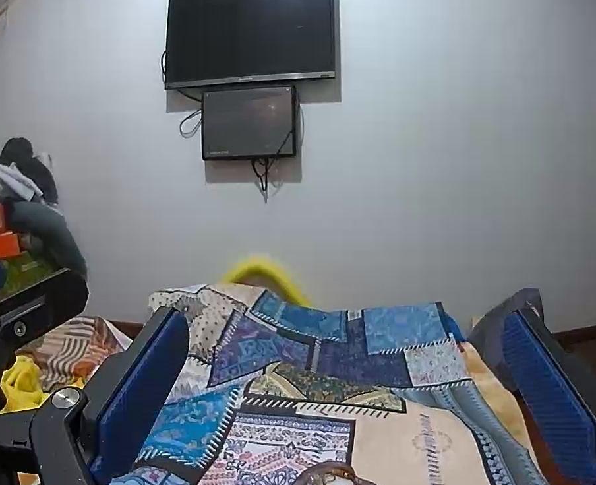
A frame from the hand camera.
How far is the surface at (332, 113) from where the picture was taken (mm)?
Approx. 1608 millimeters

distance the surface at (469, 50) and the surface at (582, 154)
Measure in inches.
Approx. 28.7 inches

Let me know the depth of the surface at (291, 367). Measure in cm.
Approx. 66.9 centimeters

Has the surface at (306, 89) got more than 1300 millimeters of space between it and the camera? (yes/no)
Yes

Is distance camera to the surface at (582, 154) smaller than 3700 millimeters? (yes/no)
Yes

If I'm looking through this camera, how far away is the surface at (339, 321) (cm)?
Approx. 109.6 centimeters

